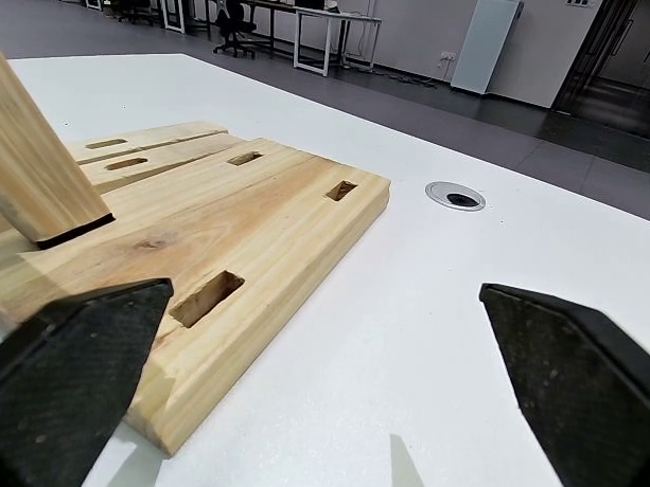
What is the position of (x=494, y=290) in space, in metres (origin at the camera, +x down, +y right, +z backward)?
(0.013, 0.046, -0.086)

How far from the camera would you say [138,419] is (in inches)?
4.00

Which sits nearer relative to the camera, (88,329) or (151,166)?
(88,329)

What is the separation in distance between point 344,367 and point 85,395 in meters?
0.107

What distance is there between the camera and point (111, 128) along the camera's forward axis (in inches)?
13.47

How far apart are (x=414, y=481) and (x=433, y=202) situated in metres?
0.238

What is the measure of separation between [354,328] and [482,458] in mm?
77

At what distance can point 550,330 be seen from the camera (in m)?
0.066

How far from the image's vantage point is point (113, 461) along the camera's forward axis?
104mm

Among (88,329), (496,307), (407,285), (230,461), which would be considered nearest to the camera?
(88,329)

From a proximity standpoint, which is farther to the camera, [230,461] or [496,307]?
[230,461]

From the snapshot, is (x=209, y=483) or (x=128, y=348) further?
(x=209, y=483)

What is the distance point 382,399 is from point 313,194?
0.474 ft

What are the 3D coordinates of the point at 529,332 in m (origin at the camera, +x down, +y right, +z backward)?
(0.021, 0.047, -0.072)

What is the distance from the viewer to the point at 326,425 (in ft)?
0.413

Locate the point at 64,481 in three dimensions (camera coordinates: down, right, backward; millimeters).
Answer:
(44, -48, -56)

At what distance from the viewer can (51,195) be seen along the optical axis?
0.150 metres

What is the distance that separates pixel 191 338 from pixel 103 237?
3.27 inches

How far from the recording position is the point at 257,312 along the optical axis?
13.6 cm

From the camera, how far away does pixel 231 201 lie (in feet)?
0.690

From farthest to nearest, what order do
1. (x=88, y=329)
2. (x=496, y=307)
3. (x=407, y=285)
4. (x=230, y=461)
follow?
(x=407, y=285), (x=230, y=461), (x=496, y=307), (x=88, y=329)

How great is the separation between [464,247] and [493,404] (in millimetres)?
131

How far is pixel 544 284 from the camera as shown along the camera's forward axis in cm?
22.1
